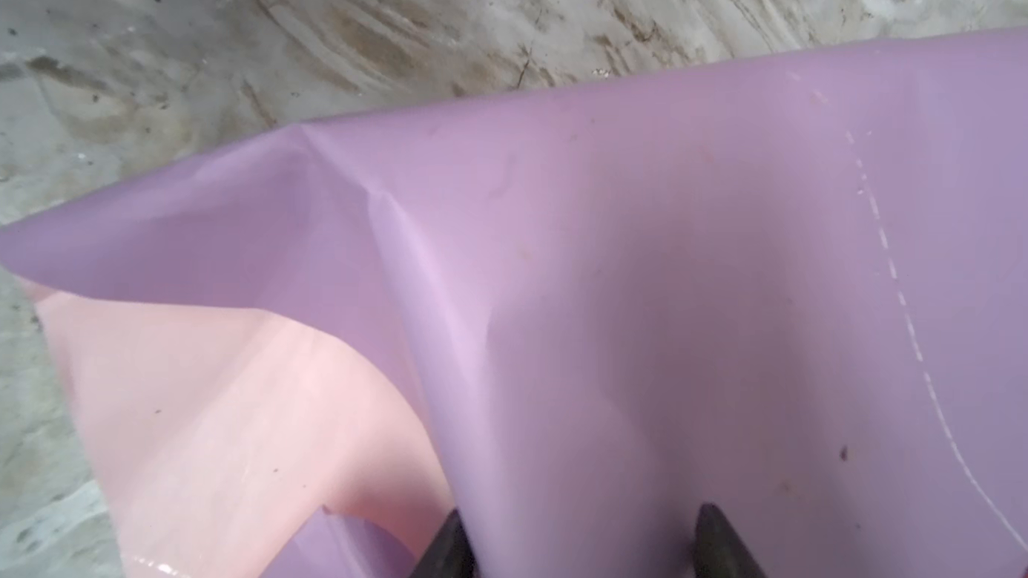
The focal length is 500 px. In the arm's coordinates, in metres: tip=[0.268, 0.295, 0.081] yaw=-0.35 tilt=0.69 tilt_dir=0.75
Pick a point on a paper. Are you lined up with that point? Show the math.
Paper: pixel (730, 269)
Spot straight below the gripper: (579, 534)
Offset right in the image ~ 0.027 m
Offset up in the image ~ 0.047 m
Image right, in the arm's axes = (cos(yaw), sin(yaw)) = (cos(-0.35), sin(-0.35)) = (0.939, -0.343)
Image up, in the arm's axes = (-sin(yaw), cos(yaw)) = (0.343, 0.939)
Move = offset right * image right + offset up * image up = 0.027 * (0.939, -0.343) + 0.047 * (0.343, 0.939) = (0.041, 0.035) m
Goal = tip + move = (0.268, 0.295) + (0.041, 0.035) = (0.309, 0.330) m
Distance to move = sqrt(0.041**2 + 0.035**2) = 0.054 m
Lined up (within 0.02 m)? 0.054 >= 0.02, so no
